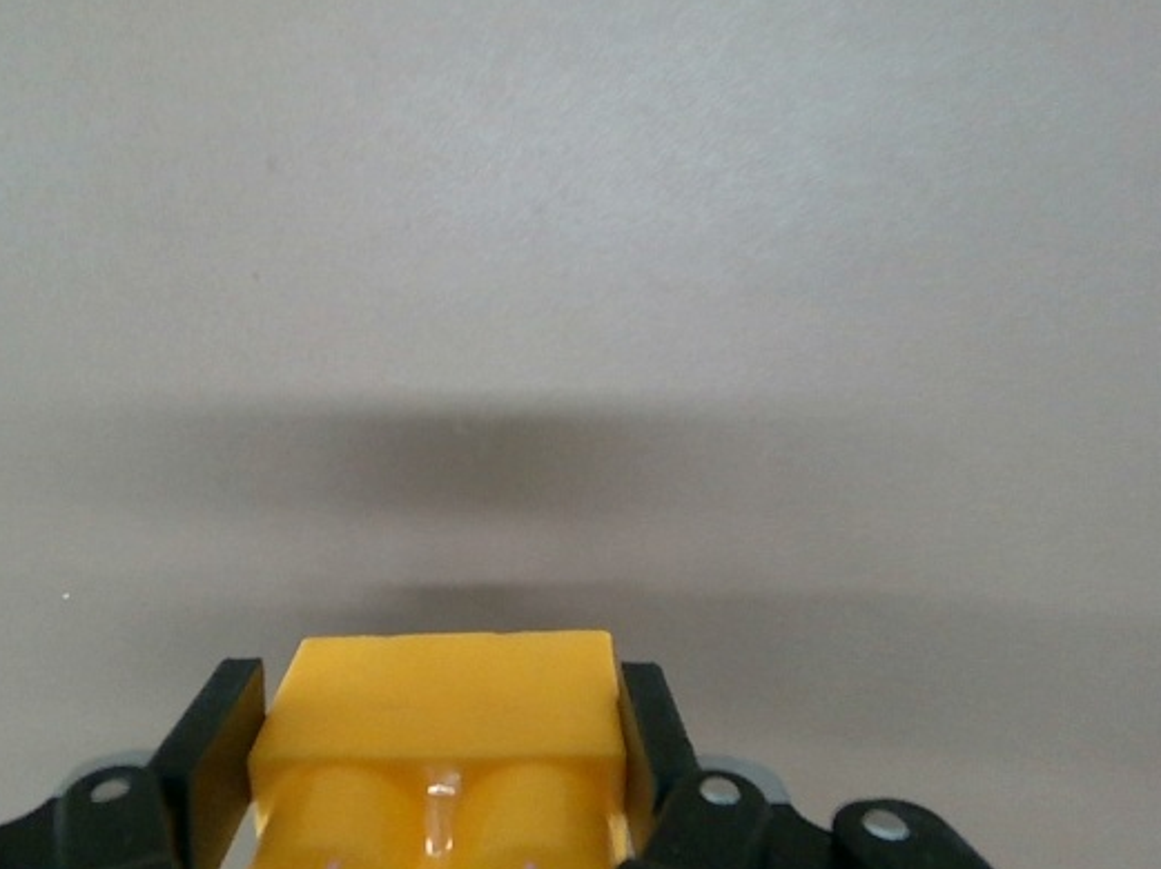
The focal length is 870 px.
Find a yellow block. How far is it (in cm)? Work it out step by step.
Position in the image: (451, 765)
Edge pixels: (250, 765), (622, 765)
Span in pixels = 622 - 250 = 372 px
Actual span ≈ 5.9 cm
Depth = focal length * actual span / span in pixels = 870 * 5.9 / 372 = 13.8 cm
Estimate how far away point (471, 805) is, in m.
0.131
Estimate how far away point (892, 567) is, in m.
0.246
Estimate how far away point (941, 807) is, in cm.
25.2
